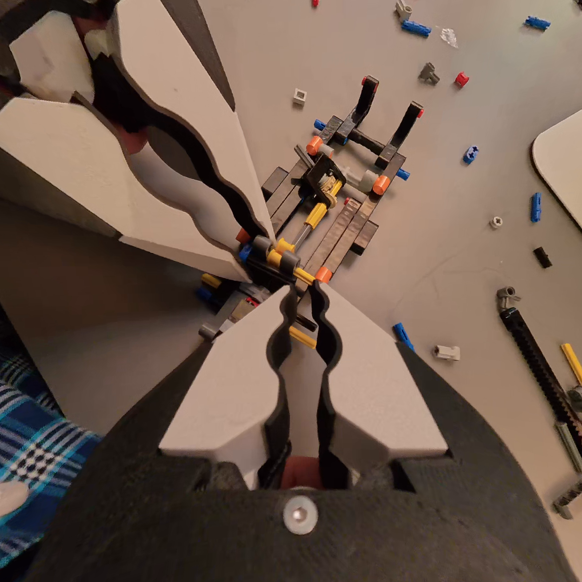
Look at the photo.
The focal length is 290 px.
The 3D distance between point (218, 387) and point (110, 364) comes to 99 millimetres.
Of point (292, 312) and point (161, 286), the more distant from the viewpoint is point (161, 286).
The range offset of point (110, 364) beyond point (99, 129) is 47 millimetres.
